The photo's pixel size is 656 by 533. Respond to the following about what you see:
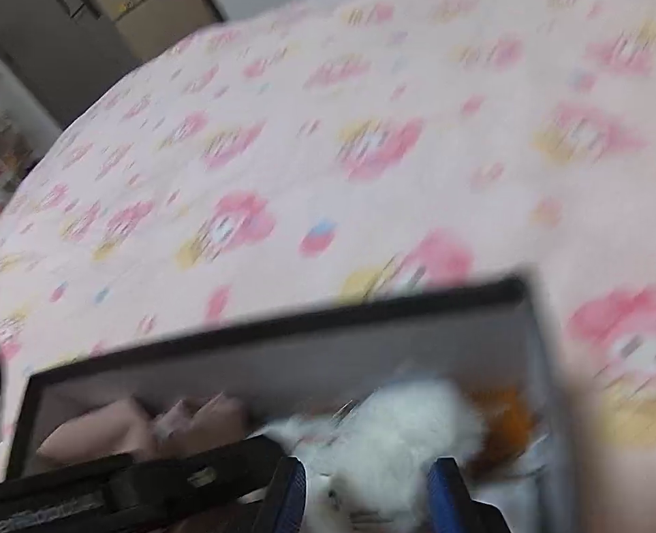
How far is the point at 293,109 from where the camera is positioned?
1.555ft

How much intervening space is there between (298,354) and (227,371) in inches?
1.59

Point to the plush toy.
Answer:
(379, 459)

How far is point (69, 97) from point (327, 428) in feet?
9.035

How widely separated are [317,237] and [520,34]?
36.3cm

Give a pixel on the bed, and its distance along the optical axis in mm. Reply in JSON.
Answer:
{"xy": [644, 166], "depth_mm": 236}

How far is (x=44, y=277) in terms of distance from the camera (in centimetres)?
49.7

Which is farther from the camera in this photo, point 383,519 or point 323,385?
point 323,385

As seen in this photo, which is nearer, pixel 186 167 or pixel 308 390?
pixel 308 390

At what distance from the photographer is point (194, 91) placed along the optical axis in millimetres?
677

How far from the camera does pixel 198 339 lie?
0.576 ft

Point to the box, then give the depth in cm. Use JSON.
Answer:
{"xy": [303, 330], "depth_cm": 16.2}

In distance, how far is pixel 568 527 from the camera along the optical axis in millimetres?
81

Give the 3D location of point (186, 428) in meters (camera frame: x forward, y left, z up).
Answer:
(0.193, 0.074, -0.079)

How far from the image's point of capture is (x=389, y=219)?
0.300 metres

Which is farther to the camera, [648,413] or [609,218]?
[609,218]

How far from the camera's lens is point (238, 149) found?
0.460 metres

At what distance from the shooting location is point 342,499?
0.451ft

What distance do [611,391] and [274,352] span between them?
0.162 m

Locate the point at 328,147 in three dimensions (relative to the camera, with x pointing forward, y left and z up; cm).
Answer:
(39.2, 0.2, 11.5)
